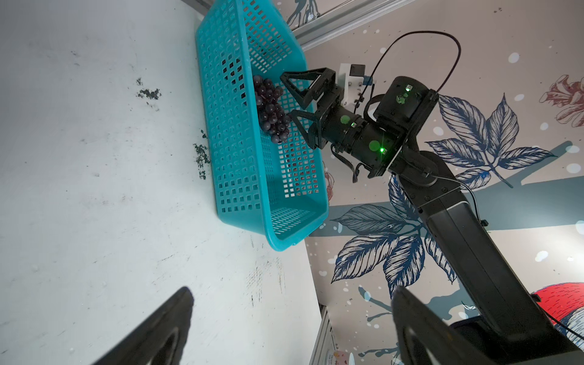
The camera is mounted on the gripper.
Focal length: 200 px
Q: How far apart are the point at x=85, y=123 and the point at x=305, y=269 in real space, point to point?
A: About 50.8 cm.
Q: How much extra distance from the camera does the point at x=305, y=269 have compared with the point at x=182, y=62?
A: About 26.4 cm.
Q: Let me know the depth of the point at x=404, y=108.
A: About 28.6 cm.
Q: Depth estimate for the point at x=165, y=40, please.
A: About 26.6 cm.
Q: Out of the point at x=245, y=328 and the point at x=188, y=199, which one is the farther away?
A: The point at x=245, y=328.
